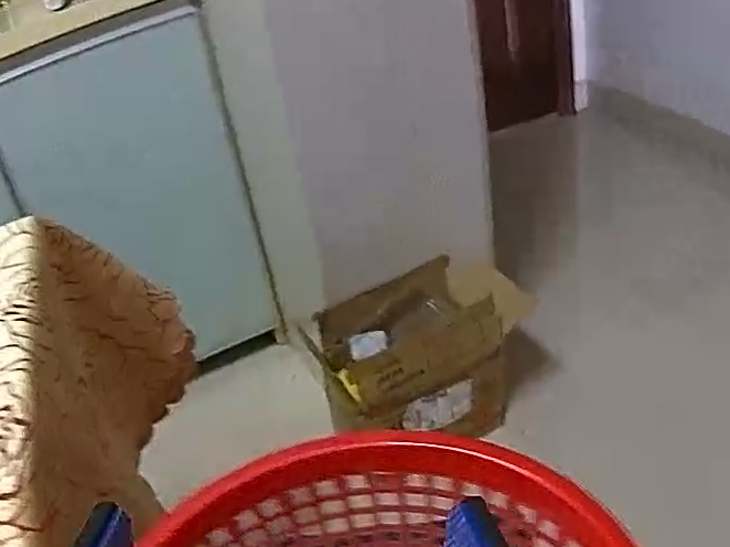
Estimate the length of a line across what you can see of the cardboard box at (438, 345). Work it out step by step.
True size: about 28.8 cm
Opposite edges: (319, 340), (503, 348)
Size in pixels = sqrt((503 - 319)^2 + (348 - 340)^2) = 184 px
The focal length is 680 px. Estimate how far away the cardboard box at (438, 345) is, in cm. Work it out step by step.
Depth = focal length * true size / size in pixels = 680 * 28.8 / 184 = 106.4 cm
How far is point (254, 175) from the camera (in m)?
1.11
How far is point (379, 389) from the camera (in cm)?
96.8
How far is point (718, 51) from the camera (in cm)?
150.5
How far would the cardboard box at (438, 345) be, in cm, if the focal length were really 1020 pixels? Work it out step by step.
Depth = focal length * true size / size in pixels = 1020 * 28.8 / 184 = 159.7 cm
